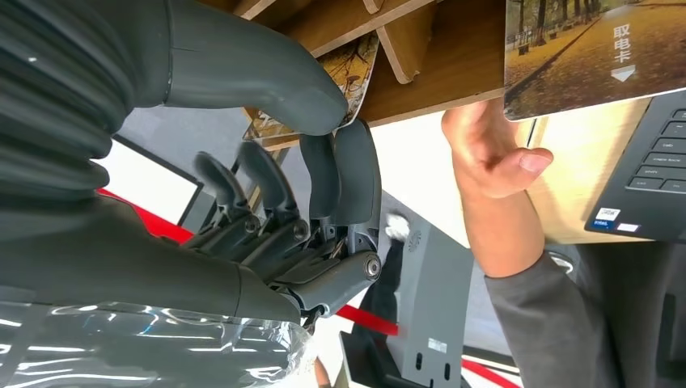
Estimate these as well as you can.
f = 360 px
(1) Which would the camera see as farther away: the spot at column 418, row 84 or the spot at column 591, row 22?
Solution: spot at column 418, row 84
(2) Which would the camera see as farther away: the box at column 436, row 78 or the spot at column 572, row 51?
Solution: box at column 436, row 78
(3) Need depth of the spot at column 577, row 37 from the camera. I need it in centimeters. Round it.
Solution: 8
(4) Judge whether the spot at column 647, row 20 lies more than 14 cm away from the camera. True or false?
Solution: false
(5) the spot at column 569, row 15 further than 3.5 cm from cam
True or false?
Solution: true
(6) I'd like the distance from the camera to the spot at column 573, row 39. I need it in centimeters. Round it.
Solution: 8
